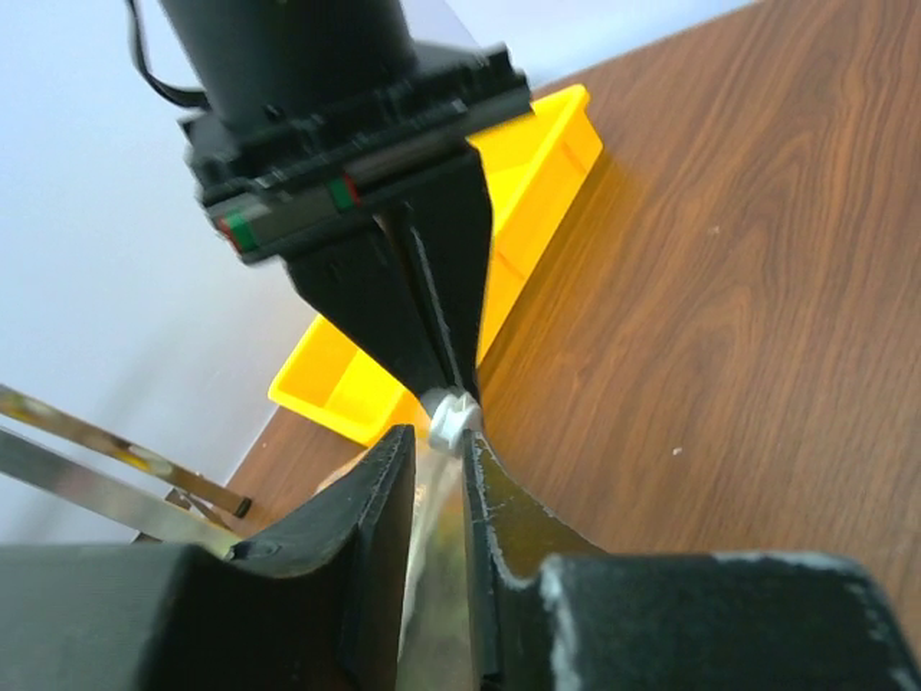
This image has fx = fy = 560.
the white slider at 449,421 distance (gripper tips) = 1.0 cm
